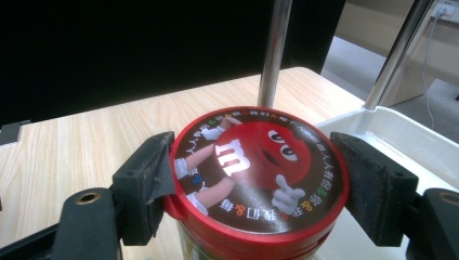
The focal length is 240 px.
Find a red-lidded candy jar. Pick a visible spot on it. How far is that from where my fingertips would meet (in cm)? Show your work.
Where the fingertips would meet: at (247, 143), depth ≈ 11.2 cm
Red-lidded candy jar: at (259, 163), depth ≈ 8.2 cm
Ahead = object depth − fingertip depth = 8.2 − 11.2 = -3.0 cm
Right of the fingertips ≈ 0.2 cm
Down from the fingertips ≈ 0.5 cm
Total distance = √(ahead² + right² + down²) = √((-3.0)² + 0.2² + 0.5²) = 3.0 cm
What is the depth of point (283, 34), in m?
0.15
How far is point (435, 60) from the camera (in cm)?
104.4
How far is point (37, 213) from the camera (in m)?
0.24
